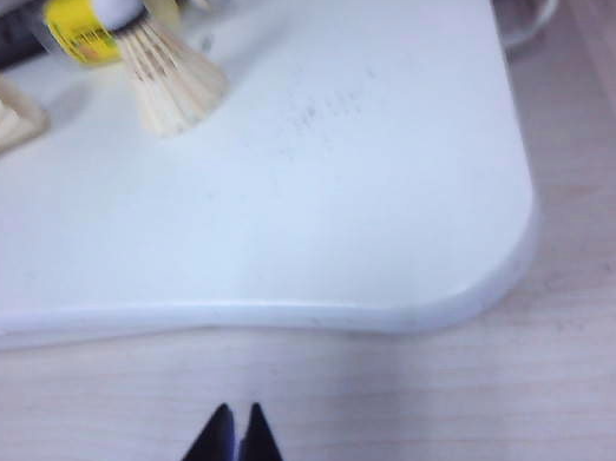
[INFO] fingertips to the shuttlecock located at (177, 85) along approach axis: 9.6 inches
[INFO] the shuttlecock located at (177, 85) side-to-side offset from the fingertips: Left: 2.6 inches
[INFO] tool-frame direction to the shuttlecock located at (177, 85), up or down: Down
